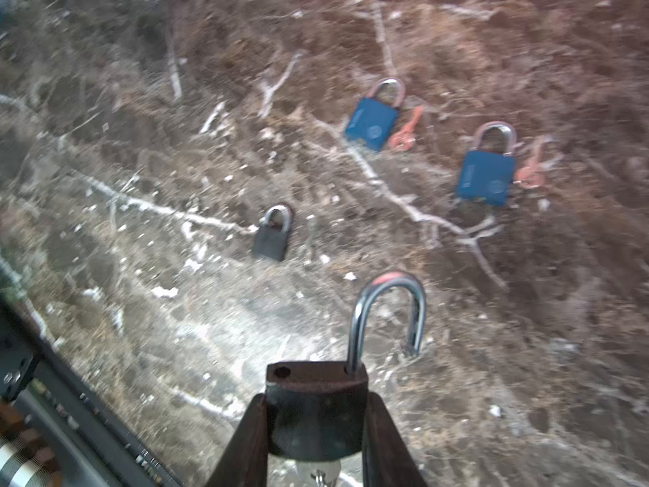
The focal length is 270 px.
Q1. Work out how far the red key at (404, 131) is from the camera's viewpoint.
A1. 26 centimeters

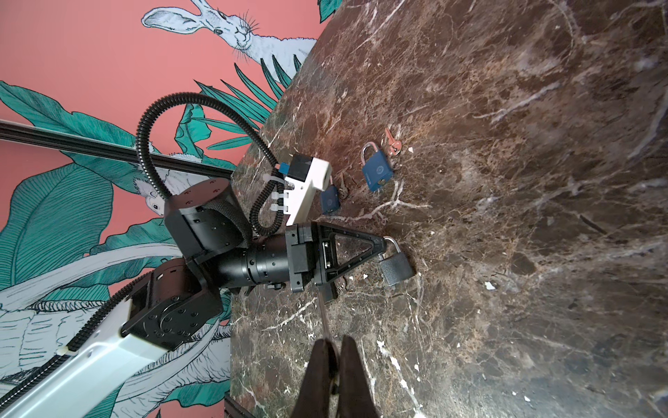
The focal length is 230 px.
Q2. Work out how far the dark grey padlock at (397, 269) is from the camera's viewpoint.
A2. 27 centimeters

